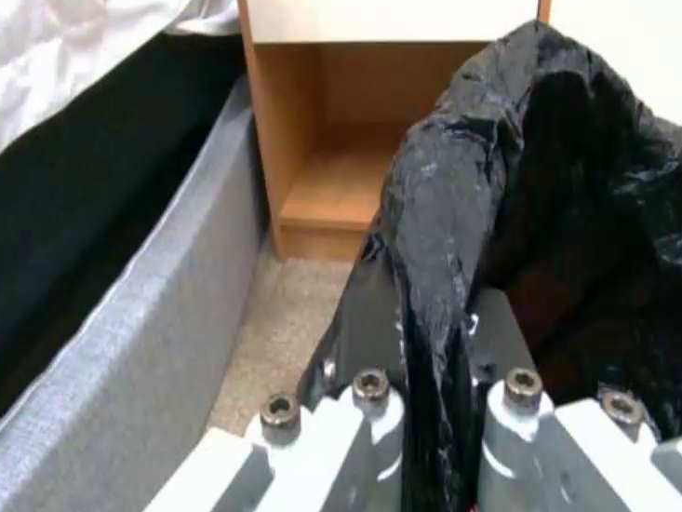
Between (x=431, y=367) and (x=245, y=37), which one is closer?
(x=431, y=367)

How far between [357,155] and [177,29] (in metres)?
0.372

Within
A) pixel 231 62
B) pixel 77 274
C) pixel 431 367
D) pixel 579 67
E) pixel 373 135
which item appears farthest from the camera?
pixel 373 135

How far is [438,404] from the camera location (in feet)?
0.316

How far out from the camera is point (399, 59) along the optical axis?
903 mm

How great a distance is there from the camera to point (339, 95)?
96.2 cm

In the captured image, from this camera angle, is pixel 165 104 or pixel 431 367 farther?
pixel 165 104

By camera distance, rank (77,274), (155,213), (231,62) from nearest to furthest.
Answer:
1. (77,274)
2. (155,213)
3. (231,62)

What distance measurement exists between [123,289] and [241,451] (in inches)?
16.45

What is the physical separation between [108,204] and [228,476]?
466mm

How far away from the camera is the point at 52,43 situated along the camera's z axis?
0.369m

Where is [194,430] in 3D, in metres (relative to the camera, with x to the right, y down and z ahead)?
(-0.173, 0.156, 0.549)

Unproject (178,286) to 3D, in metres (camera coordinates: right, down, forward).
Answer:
(-0.172, 0.025, 0.497)

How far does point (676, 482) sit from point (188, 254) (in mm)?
499

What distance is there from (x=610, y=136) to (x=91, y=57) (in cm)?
40.9

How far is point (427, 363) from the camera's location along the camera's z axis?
99 mm

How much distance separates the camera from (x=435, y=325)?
0.333 feet

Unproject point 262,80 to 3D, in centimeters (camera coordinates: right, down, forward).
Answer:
(-11.0, -18.7, 66.6)

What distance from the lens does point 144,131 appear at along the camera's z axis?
0.538 meters

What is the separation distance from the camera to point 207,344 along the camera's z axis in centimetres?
57.1

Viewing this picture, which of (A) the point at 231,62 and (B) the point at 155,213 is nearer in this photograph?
(B) the point at 155,213

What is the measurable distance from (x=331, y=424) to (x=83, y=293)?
444 millimetres

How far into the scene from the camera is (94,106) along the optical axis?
45.4cm
